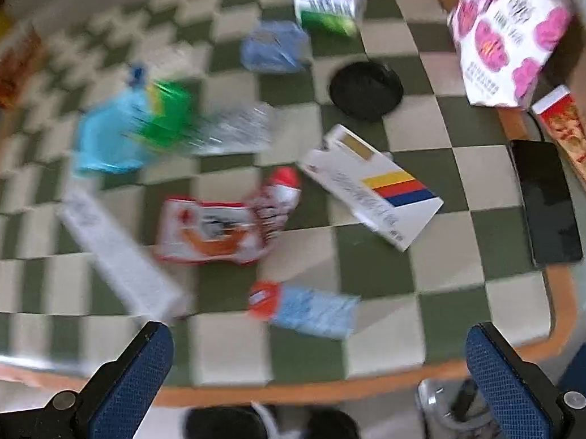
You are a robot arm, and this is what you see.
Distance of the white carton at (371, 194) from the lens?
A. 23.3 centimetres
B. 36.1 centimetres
B. 36.1 centimetres
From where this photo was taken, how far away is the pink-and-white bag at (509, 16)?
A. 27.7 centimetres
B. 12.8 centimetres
A. 27.7 centimetres
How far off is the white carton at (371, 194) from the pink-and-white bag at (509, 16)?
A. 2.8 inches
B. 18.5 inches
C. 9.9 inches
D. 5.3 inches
C. 9.9 inches
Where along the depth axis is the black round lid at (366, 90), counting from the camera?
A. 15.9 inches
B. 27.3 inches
A. 15.9 inches
